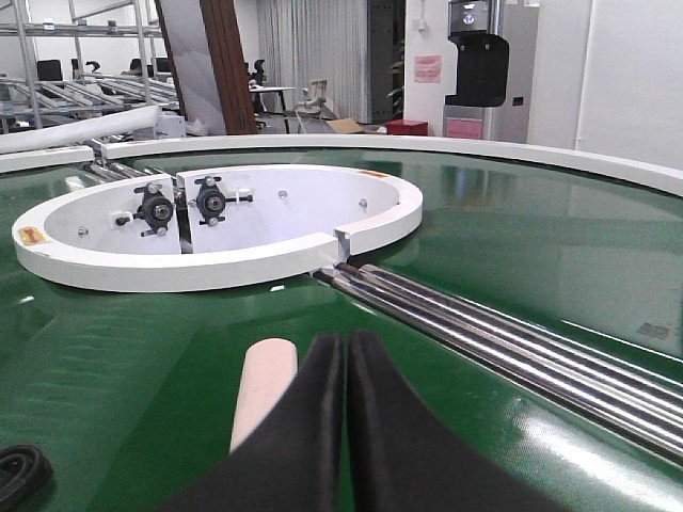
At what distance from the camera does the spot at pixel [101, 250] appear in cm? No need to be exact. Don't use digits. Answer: Ninety-four centimetres
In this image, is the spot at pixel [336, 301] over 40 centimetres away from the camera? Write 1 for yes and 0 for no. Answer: 1
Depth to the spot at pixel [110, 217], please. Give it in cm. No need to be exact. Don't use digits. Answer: Ninety-seven centimetres
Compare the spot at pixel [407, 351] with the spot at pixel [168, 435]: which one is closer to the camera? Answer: The spot at pixel [168, 435]
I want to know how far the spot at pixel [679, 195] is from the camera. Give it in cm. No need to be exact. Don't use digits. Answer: One hundred one centimetres
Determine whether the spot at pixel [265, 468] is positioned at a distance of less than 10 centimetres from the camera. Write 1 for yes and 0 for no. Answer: 1
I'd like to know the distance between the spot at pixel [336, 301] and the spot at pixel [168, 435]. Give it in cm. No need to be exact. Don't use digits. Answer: Twenty-five centimetres
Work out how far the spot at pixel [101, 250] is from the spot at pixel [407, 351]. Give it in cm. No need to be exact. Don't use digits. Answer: Sixty-seven centimetres
